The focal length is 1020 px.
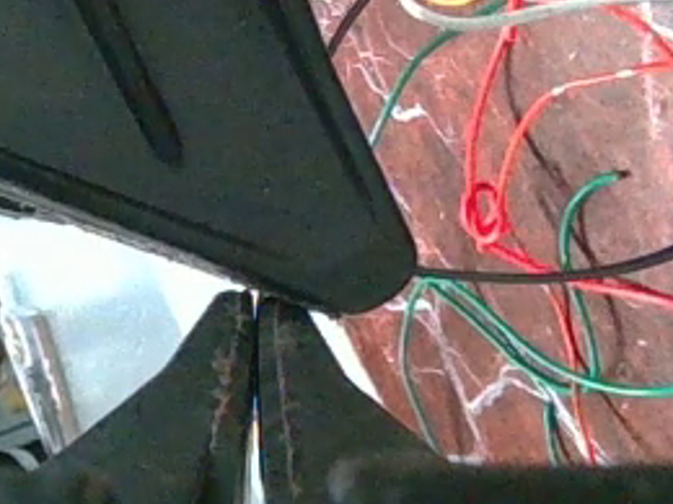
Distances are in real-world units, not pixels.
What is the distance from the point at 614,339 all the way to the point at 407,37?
0.090m

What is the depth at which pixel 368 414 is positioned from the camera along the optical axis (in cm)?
9.7

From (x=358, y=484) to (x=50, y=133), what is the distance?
0.097 metres

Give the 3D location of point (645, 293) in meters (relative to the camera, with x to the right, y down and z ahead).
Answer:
(0.064, 0.008, 0.216)

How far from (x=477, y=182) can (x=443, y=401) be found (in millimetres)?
75

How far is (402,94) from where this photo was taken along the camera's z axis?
26.7 cm

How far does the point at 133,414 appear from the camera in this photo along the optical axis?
94 mm

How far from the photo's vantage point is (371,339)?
323 millimetres

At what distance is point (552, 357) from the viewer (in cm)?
24.9

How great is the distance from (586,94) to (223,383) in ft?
0.442

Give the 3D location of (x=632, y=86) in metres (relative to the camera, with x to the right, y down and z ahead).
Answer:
(0.058, -0.033, 0.202)

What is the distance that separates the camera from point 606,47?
0.204 metres

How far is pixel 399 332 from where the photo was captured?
306 millimetres

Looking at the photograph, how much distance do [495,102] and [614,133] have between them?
3.5cm

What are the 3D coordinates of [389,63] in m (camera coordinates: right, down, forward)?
(0.014, -0.050, 0.269)

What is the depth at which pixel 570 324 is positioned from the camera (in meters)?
0.240

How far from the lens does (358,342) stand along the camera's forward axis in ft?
1.081

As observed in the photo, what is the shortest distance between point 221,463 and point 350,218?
0.054 metres
